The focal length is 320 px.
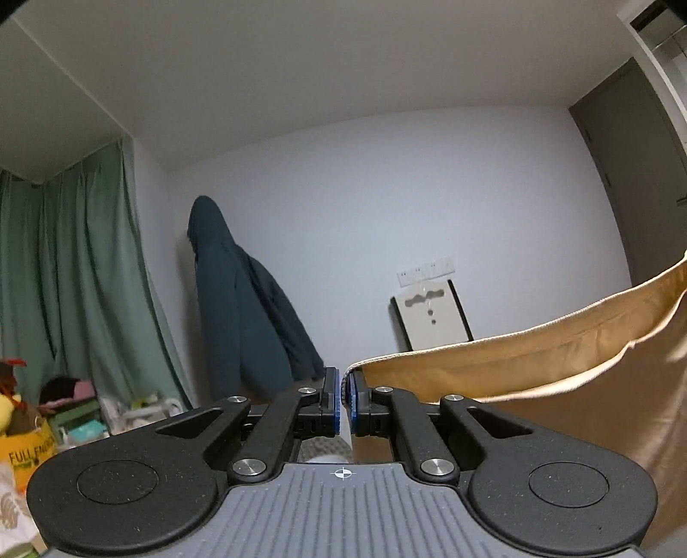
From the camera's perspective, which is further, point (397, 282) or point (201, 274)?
point (397, 282)

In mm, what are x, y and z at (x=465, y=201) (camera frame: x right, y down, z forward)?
(719, -571, 1715)

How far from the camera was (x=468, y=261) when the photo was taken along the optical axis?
1.698 m

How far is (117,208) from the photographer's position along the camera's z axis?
3.474ft

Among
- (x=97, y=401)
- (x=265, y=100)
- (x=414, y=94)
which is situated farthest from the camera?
(x=414, y=94)

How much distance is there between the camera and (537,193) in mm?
1754

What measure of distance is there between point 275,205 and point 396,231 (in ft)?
2.164

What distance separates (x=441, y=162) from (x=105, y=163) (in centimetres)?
179.3

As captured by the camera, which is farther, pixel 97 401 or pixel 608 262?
pixel 608 262

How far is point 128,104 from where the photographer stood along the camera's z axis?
0.914 m

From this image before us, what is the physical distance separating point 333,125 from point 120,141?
3.863ft

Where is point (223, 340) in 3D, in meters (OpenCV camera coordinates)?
(-0.436, 0.149, 1.120)

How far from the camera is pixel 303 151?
166.7cm

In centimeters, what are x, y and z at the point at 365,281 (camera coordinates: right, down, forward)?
(12.2, -9.1, 165.3)

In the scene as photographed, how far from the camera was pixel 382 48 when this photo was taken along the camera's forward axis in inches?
43.64

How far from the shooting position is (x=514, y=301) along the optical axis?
5.600 feet

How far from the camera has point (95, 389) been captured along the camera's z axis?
105.9 centimetres

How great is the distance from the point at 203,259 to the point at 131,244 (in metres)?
0.325

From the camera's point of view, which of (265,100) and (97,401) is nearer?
(97,401)

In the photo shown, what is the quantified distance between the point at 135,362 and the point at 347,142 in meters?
1.556

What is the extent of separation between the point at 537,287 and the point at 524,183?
68.5 cm

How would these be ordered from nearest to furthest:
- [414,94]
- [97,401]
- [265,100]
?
[97,401] → [265,100] → [414,94]

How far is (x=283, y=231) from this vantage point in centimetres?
163.2
